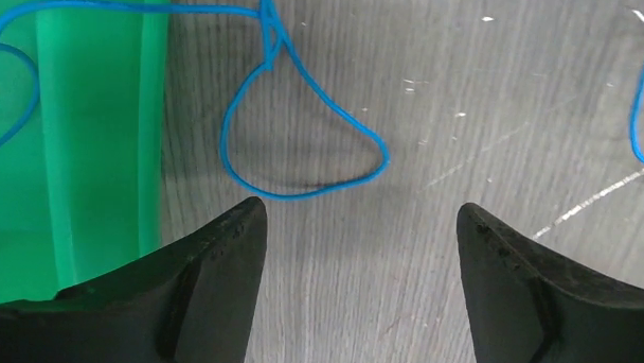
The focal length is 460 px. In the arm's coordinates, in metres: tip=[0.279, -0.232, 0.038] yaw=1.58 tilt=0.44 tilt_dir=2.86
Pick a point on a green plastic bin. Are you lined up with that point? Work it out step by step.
Green plastic bin: pixel (38, 215)
Going straight down, the gripper lands at: (352, 171)
Error right in the picture ≈ -0.109 m
Error up in the picture ≈ -0.007 m
Picture right, in the arm's axes = (cos(yaw), sin(yaw)) = (cos(1.58), sin(1.58)) = (-0.009, 1.000)
Picture up, in the arm's axes = (-sin(yaw), cos(yaw)) = (-1.000, -0.009)
Move = error right · picture right + error up · picture up = -0.109 · (-0.009, 1.000) + (-0.007) · (-1.000, -0.009) = (0.008, -0.109) m
New position = tip + move = (0.279, -0.232) + (0.008, -0.109) = (0.287, -0.341) m
Length of the move = √(0.008² + (-0.109)²) = 0.109 m
Lined up (within 0.02 m)? 0.109 ≥ 0.02, so no
